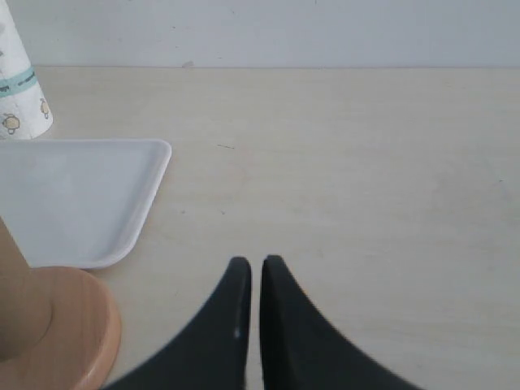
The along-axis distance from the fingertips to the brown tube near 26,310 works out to 0.109 meters.
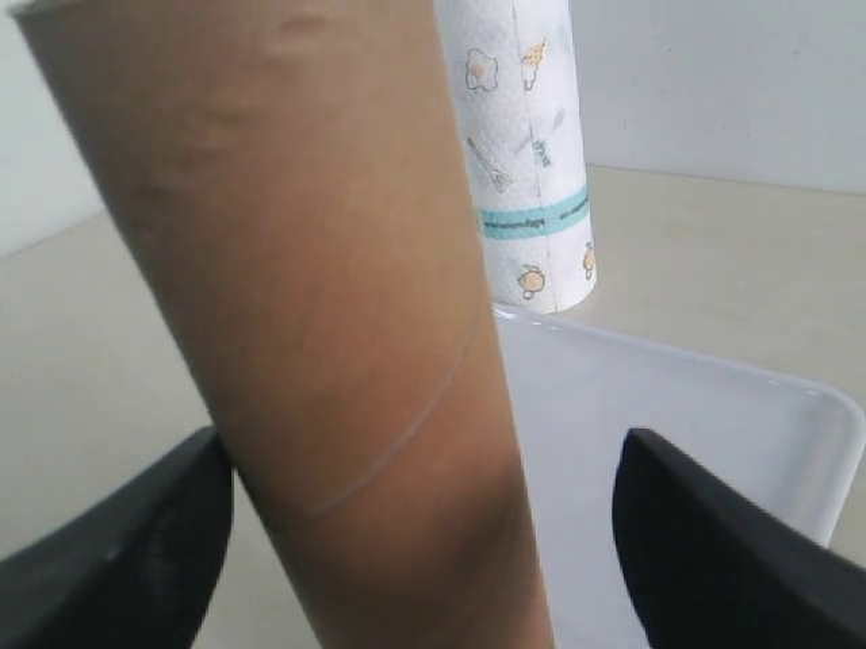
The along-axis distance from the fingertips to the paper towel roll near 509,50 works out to 0.315 meters.
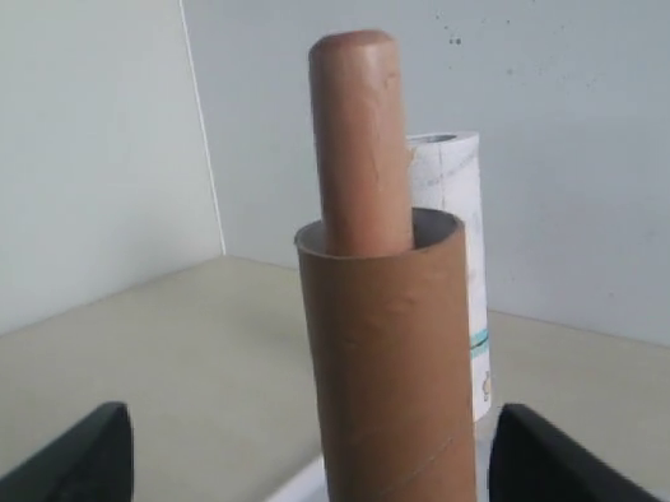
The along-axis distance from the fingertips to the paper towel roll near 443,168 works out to 0.392 meters.
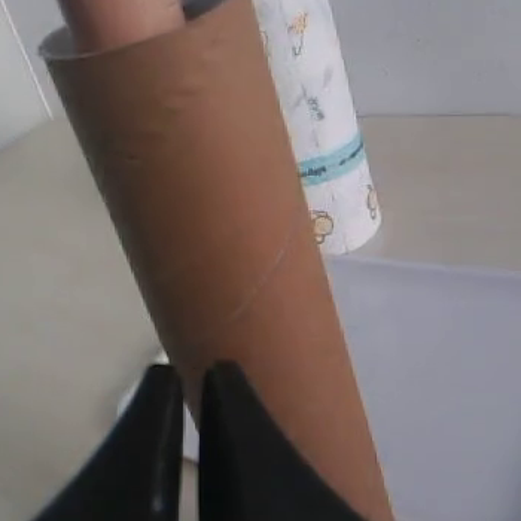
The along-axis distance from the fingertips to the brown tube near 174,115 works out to 0.054 meters.
